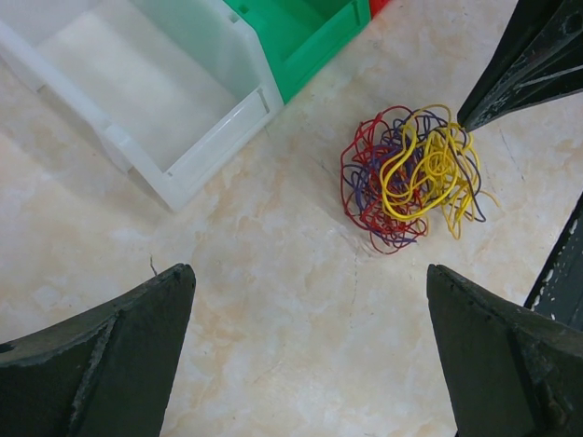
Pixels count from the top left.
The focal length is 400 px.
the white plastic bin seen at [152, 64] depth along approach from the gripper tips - 228 mm
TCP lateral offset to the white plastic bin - 128 mm to the left
